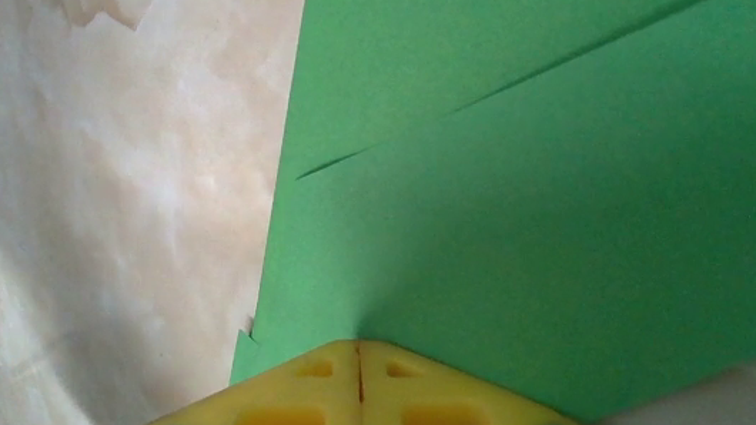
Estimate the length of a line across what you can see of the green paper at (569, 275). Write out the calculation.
Physical span: about 4.0 cm
Opposite edges: (492, 96), (627, 407)
Apparent span = sqrt((627 - 492)^2 + (407 - 96)^2) = 339 px
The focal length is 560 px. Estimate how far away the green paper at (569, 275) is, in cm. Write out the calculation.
Distance from the camera = focal length * physical span / apparent span = 560 * 4.0 / 339 = 6.6 cm
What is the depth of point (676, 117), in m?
0.06
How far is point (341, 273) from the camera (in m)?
0.09
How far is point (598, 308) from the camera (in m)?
0.07
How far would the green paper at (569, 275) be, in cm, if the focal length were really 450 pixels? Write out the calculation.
Distance from the camera = focal length * physical span / apparent span = 450 * 4.0 / 339 = 5.3 cm
